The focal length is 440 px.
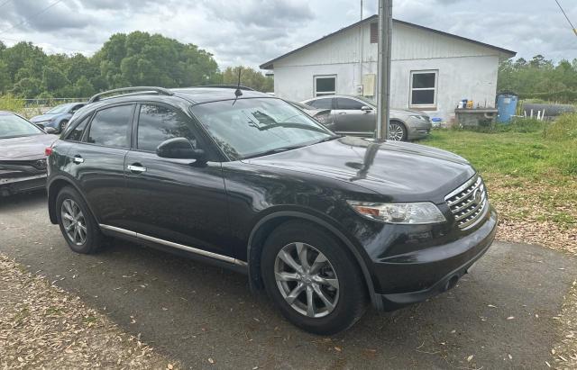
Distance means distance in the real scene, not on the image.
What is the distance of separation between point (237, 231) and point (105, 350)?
1.21 m

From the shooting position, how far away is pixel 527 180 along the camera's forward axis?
689 centimetres

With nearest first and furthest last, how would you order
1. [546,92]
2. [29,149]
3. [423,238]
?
[423,238]
[29,149]
[546,92]

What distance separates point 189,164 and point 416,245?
1.89 m

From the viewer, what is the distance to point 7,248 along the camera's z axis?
5.18 metres

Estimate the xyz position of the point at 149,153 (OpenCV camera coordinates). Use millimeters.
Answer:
(-1248, -283, 3971)

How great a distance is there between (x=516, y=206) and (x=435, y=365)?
12.3 feet

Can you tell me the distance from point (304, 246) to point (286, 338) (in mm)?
688

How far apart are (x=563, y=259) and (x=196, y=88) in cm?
394

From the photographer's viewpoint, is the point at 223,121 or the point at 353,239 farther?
the point at 223,121

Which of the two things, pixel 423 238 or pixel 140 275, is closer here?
pixel 423 238

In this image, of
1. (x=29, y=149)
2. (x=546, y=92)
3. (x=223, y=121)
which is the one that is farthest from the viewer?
(x=546, y=92)

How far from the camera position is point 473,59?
52.4 feet

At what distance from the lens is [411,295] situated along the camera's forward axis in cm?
274

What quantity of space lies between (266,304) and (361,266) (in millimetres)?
1142

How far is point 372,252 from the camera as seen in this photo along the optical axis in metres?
2.69

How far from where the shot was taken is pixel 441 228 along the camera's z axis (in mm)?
2779

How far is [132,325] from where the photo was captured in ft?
11.0

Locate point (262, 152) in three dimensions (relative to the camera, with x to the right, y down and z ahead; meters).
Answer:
(-0.21, -0.26, 3.58)

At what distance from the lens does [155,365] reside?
9.37ft

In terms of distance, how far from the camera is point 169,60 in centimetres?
7300

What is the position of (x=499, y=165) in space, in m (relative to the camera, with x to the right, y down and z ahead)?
(3.86, -0.36, 8.12)
